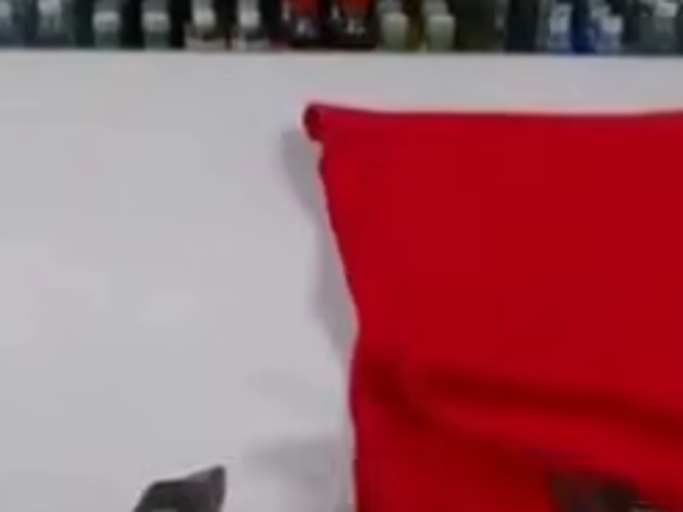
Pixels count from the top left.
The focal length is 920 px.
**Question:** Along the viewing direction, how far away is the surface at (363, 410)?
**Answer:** 31.1 centimetres.

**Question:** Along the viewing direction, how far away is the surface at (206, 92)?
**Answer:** 54.0 centimetres.

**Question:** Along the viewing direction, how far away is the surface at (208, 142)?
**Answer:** 48.5 centimetres.

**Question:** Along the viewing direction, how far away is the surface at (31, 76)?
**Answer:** 54.8 centimetres.

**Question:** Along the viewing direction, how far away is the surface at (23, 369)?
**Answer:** 32.7 centimetres.

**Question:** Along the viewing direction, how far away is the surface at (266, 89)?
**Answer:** 54.3 centimetres.

